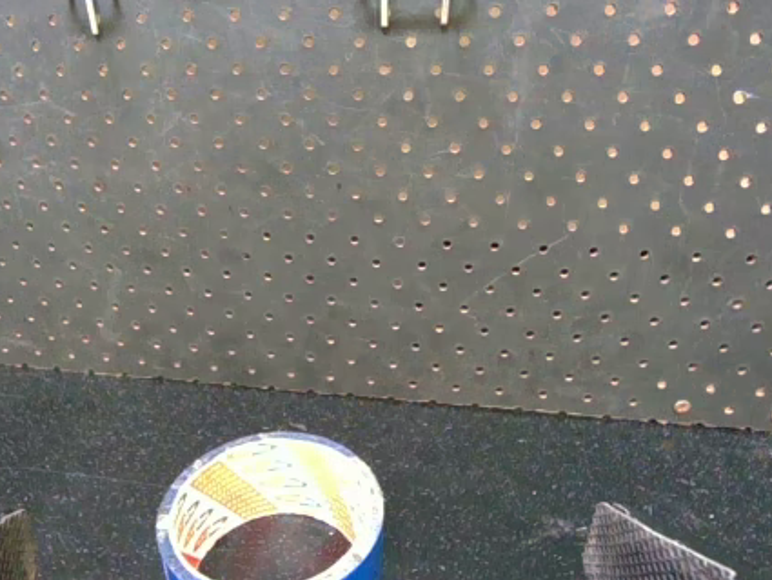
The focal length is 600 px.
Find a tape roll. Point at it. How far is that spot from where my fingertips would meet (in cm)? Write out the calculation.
Where the fingertips would meet: at (312, 516), depth ≈ 9.9 cm
Tape roll: at (271, 508), depth ≈ 28.6 cm
Ahead = object depth - fingertip depth = 28.6 - 9.9 = 18.7 cm
Right of the fingertips ≈ -1.9 cm
Down from the fingertips ≈ 5.4 cm
Distance = sqrt(ahead^2 + right^2 + down^2) = sqrt(18.7^2 + (-1.9)^2 + 5.4^2) = 19.6 cm
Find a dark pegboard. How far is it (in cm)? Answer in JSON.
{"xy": [534, 208], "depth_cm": 31.1}
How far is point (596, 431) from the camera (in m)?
0.35
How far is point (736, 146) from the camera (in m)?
0.28
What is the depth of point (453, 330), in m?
0.35
